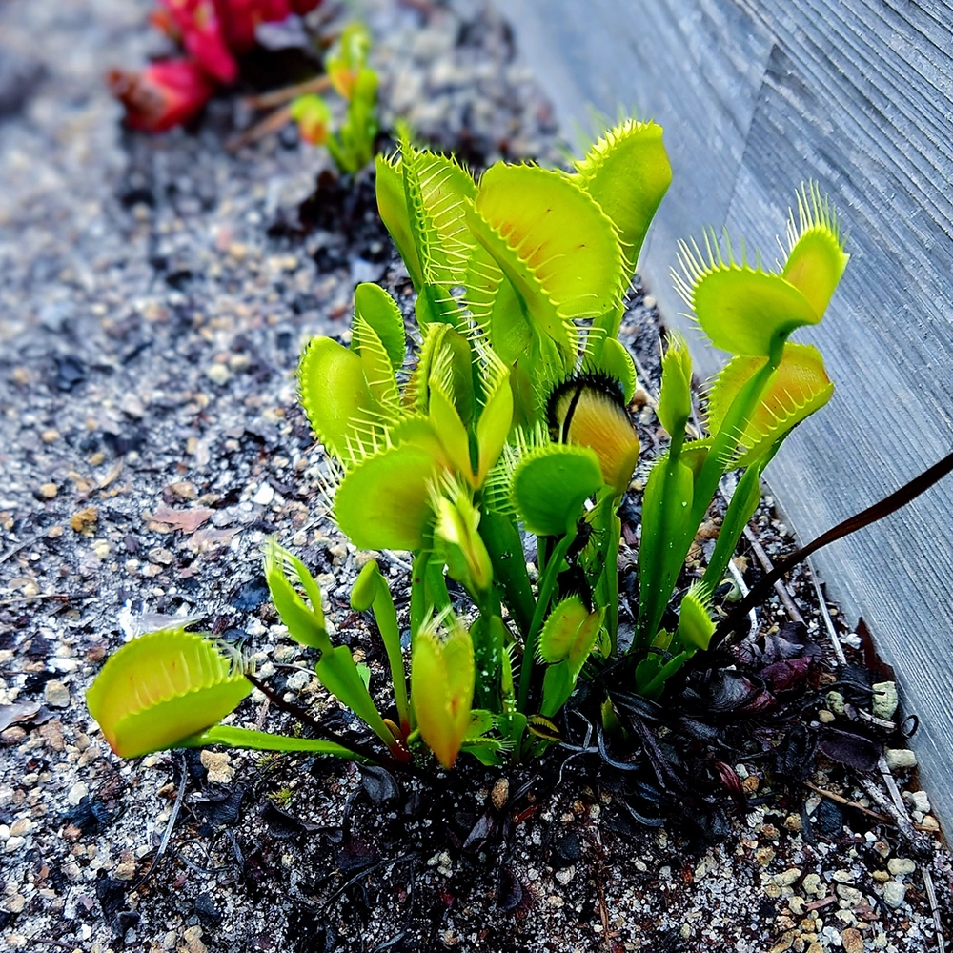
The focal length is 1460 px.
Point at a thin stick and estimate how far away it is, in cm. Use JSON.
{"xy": [319, 727], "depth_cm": 27.1}
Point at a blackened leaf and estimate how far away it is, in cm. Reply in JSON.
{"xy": [789, 643], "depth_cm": 30.9}
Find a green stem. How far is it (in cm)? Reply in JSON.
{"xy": [728, 440], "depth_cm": 26.5}
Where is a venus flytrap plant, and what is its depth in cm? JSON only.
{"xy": [531, 444], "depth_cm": 25.6}
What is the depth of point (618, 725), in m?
0.290
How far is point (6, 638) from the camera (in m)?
0.338
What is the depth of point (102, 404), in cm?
42.4
